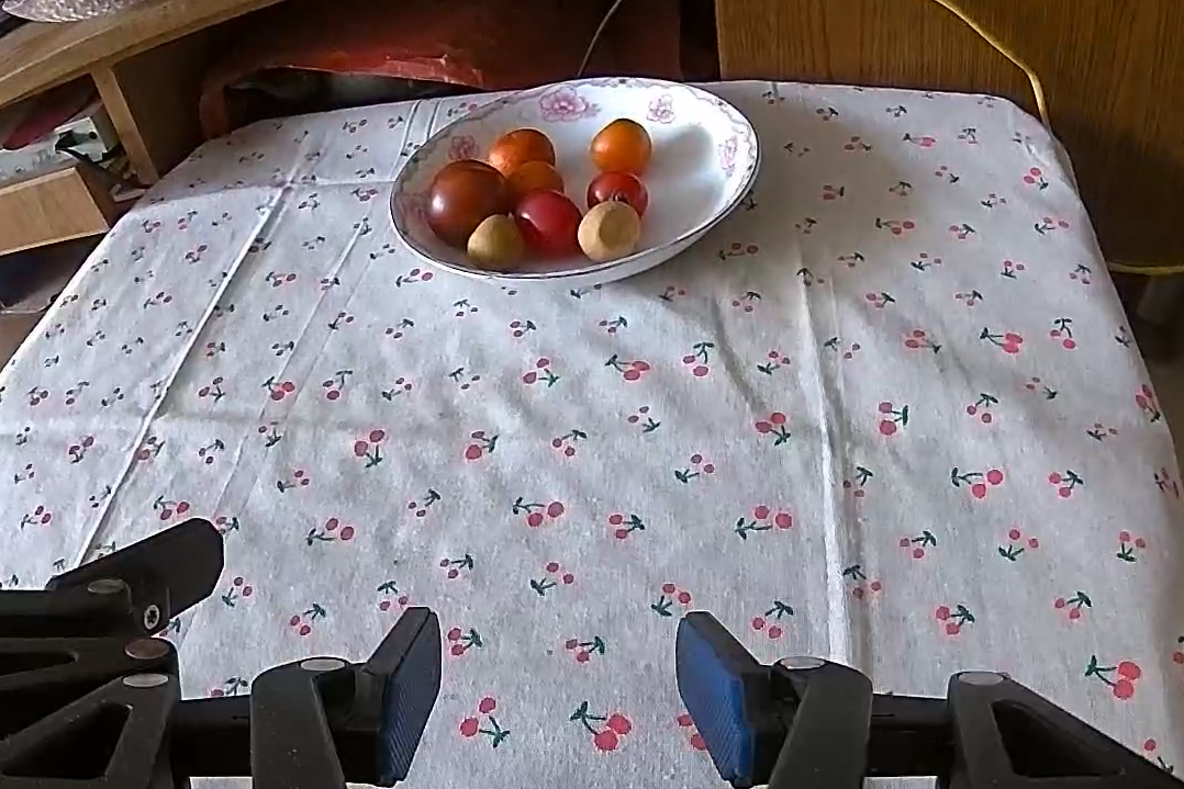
With the gripper camera view in mind, would the dark tomato located at (466,199) be narrower than 0.7 inches?
[A] Yes
[B] No
Answer:
[B]
The dark tomato located at (466,199) stays where it is. Does the white floral bowl located at (711,164) need to be moved left or right to reach it?
[A] right
[B] left
Answer:
[B]
